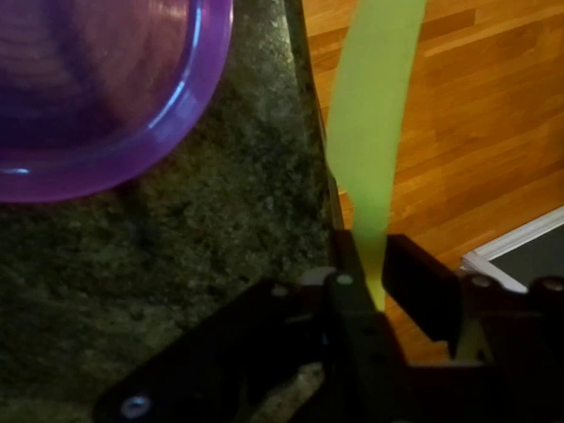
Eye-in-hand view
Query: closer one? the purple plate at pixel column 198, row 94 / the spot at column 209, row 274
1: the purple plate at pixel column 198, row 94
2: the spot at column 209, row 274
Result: 1
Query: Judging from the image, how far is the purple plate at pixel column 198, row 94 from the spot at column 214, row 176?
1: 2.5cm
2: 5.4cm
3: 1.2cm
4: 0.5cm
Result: 2
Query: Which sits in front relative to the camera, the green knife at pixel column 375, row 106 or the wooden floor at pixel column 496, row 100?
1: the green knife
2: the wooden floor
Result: 1
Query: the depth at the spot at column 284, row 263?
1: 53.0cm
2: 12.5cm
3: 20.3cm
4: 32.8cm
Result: 4
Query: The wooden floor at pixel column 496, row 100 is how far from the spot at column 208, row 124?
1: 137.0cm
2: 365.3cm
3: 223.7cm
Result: 1
